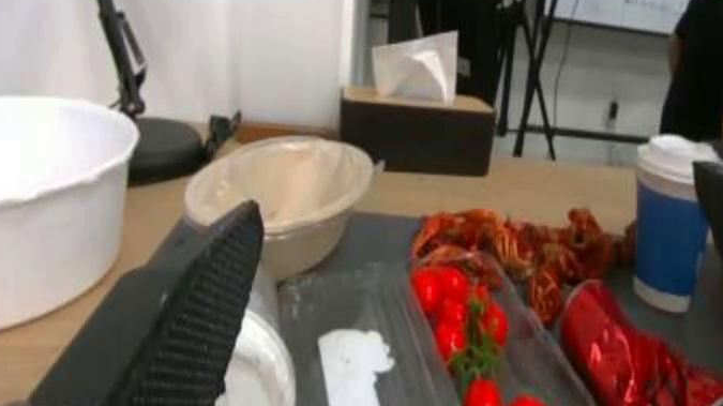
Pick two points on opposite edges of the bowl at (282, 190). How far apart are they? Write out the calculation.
True span ≈ 13.1 cm
Edge pixels: (229, 154), (343, 231)
Apparent span = sqrt((343 - 229)^2 + (231 - 154)^2) = 138 px
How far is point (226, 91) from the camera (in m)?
0.830
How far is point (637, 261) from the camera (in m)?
0.557
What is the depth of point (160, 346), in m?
0.088
